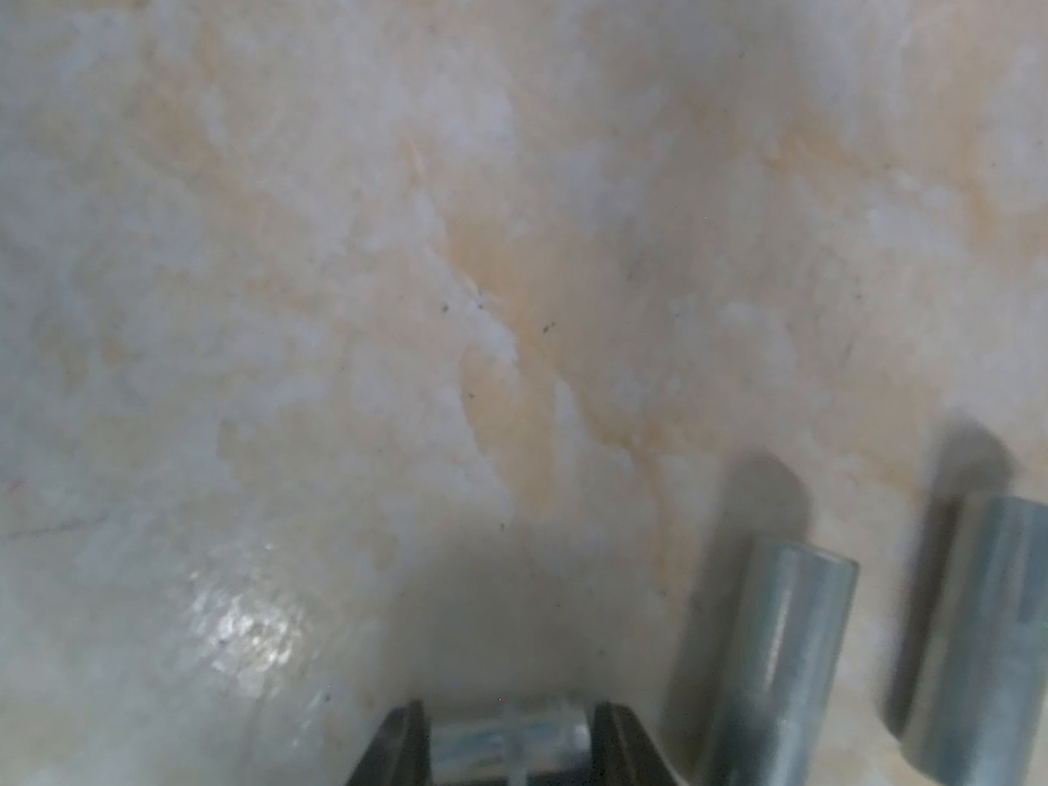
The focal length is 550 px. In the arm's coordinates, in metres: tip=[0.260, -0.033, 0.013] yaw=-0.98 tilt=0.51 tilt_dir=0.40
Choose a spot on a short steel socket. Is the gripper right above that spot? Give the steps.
Short steel socket: pixel (506, 771)
Going straight down, the gripper lands at: (525, 733)
Error right in the picture ≈ -0.004 m
Error up in the picture ≈ -0.002 m
Picture right, in the arm's axes = (cos(yaw), sin(yaw)) = (cos(-0.98), sin(-0.98)) = (0.557, -0.830)
Picture up, in the arm's axes = (-sin(yaw), cos(yaw)) = (0.830, 0.557)
Move = error right * picture right + error up * picture up = -0.004 * (0.557, -0.830) + (-0.002) * (0.830, 0.557) = (-0.004, 0.002) m
Target = tip + move = (0.260, -0.033) + (-0.004, 0.002) = (0.256, -0.031) m
Distance to move = sqrt((-0.004)^2 + 0.002^2) = 0.004 m
Lined up (within 0.02 m)? 0.004 < 0.02, so yes
